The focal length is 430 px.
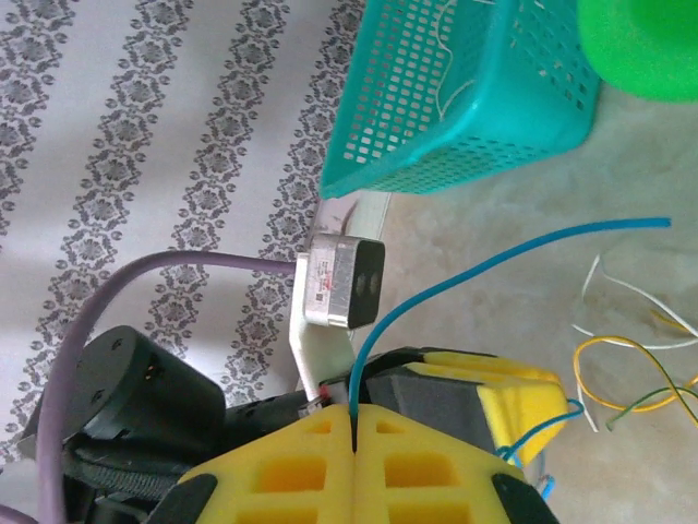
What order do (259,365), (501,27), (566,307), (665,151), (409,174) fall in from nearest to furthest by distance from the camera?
(501,27) < (665,151) < (566,307) < (409,174) < (259,365)

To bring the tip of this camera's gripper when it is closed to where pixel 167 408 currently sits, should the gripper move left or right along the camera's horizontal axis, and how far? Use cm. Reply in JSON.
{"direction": "left", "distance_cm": 7.8}

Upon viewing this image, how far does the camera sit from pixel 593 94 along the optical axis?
10.24 inches

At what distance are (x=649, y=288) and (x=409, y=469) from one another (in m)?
0.19

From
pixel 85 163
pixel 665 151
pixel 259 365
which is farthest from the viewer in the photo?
pixel 259 365

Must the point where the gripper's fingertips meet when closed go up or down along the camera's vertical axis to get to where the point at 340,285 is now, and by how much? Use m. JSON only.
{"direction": "up", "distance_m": 0.027}

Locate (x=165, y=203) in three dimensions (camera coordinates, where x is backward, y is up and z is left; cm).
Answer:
(-63.9, 9.4, 27.5)

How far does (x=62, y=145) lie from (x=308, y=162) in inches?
13.80

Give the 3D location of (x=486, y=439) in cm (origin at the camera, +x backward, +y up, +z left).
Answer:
(-15.3, -6.2, -4.9)

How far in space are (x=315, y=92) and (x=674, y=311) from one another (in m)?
0.63

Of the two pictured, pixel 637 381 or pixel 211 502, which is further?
pixel 637 381

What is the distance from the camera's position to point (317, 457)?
2.74 inches

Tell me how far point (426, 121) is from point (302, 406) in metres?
0.35

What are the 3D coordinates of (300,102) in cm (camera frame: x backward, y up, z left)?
(-69.7, 26.8, 7.9)

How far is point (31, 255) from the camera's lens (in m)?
0.58

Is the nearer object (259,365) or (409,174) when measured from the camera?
(409,174)

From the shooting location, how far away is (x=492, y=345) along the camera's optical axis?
0.974ft

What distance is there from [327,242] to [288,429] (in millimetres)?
126

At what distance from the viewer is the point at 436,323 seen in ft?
1.20

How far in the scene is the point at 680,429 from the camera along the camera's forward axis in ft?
0.59

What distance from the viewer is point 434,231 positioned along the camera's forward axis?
409mm

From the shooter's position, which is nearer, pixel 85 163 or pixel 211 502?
pixel 211 502

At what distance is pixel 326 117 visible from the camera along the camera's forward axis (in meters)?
0.71

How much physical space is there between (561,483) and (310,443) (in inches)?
8.13

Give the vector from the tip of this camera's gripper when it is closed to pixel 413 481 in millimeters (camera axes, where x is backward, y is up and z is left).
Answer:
(21, -1, -10)

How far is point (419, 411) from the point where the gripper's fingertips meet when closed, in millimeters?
78

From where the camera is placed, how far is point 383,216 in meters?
0.52
